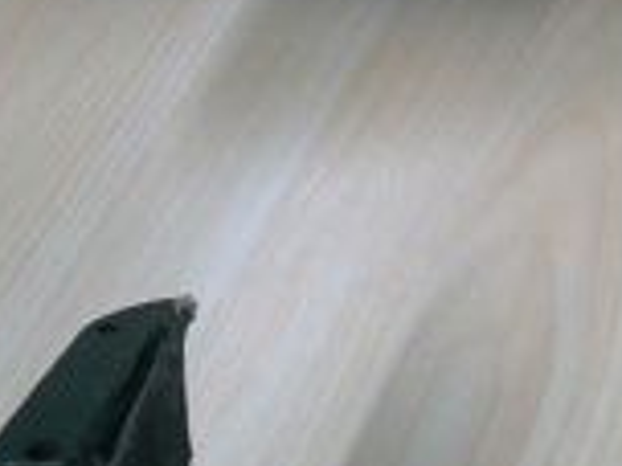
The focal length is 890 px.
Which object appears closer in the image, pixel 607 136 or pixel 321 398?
pixel 321 398

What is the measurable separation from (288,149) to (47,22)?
6.3 centimetres

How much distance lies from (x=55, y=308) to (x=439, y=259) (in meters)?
0.073

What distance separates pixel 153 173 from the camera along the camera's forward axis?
0.592ft

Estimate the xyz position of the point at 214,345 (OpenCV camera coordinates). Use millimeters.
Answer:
(-17, 21, 163)

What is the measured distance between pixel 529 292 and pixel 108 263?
0.263ft

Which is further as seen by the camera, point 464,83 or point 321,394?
point 464,83

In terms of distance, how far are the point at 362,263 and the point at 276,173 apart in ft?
0.086

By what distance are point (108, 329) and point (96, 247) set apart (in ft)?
0.261

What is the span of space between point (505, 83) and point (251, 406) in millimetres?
85

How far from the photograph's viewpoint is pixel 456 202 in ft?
0.570

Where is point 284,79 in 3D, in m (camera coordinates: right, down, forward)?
(-0.005, -0.032, 0.189)

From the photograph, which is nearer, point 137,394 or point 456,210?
point 137,394

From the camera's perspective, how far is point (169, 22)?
198 mm

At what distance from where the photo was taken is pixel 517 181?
0.573 ft

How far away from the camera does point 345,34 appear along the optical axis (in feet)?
0.635

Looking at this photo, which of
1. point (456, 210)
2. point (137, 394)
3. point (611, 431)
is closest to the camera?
point (137, 394)

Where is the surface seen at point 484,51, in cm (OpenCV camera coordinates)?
(3.7, -3.8, 18.9)

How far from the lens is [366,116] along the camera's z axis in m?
0.184

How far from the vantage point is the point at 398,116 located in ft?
0.601

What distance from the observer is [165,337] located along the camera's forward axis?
9.6 centimetres

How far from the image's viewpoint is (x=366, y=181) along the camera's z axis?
177 mm

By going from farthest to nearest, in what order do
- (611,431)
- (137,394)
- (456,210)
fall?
(456,210) → (611,431) → (137,394)
